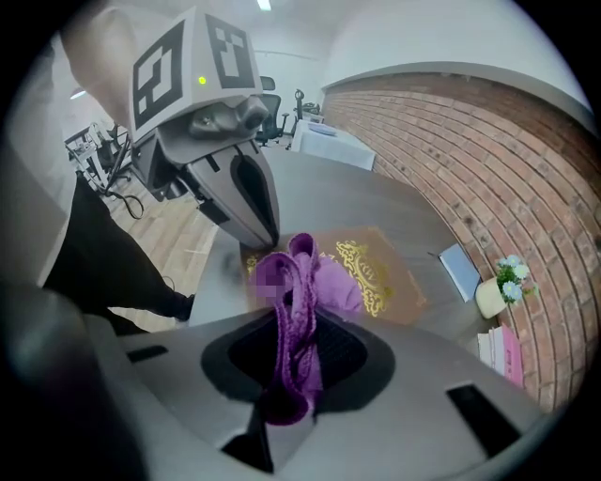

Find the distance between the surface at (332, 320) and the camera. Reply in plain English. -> 77 mm or so.
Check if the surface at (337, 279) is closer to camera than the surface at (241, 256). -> Yes.
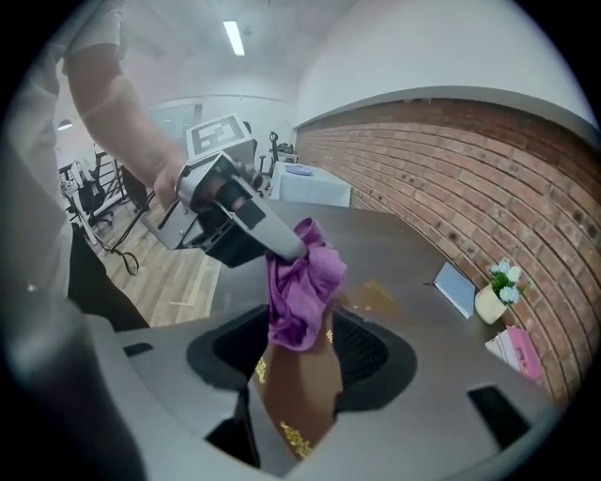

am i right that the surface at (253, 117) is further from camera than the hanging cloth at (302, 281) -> Yes.
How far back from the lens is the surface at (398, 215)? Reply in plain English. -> That's 701 mm.
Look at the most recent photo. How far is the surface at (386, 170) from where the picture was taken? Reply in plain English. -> Maybe 769 mm.
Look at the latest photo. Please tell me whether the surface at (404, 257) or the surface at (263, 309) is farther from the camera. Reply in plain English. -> The surface at (404, 257) is further.
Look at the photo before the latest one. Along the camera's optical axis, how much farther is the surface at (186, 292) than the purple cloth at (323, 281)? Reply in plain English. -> 629 mm more distance.
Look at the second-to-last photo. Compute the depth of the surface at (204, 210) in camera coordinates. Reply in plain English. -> Roughly 101 mm from the viewpoint.
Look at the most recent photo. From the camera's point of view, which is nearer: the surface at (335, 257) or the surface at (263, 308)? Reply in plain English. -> The surface at (263, 308) is the nearer one.
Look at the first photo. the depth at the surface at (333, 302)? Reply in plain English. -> About 107 mm from the camera.
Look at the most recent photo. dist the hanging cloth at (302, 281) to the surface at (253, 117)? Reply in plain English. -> About 4174 mm, straight-line.
